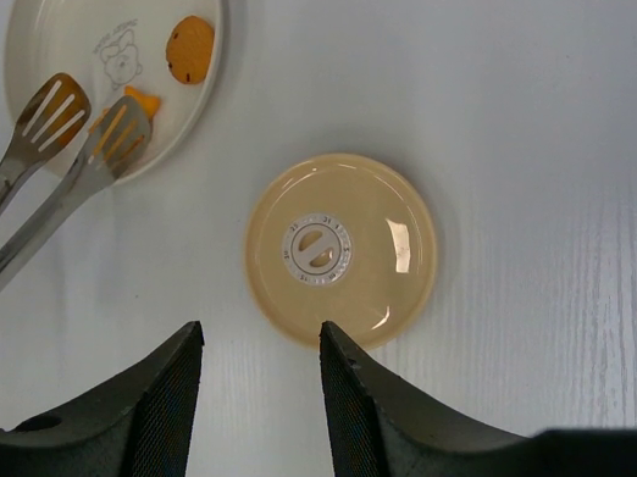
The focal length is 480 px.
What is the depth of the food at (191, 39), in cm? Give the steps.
Real size ≈ 4.3 cm
Opposite edges: (183, 82), (196, 16)
Apparent size = √((196 − 183)² + (82 − 16)²) = 67 px
Distance from the camera = focal length × real size ÷ apparent size = 480 × 4.3 ÷ 67 = 30.8 cm
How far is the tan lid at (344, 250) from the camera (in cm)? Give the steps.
Real size ≈ 11.4 cm
Opposite edges: (245, 250), (436, 250)
Apparent size = 436 − 245 = 191 px
Distance from the camera = focal length × real size ÷ apparent size = 480 × 11.4 ÷ 191 = 28.6 cm
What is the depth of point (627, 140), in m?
0.226
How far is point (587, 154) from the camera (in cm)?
23.3
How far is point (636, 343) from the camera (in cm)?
22.7
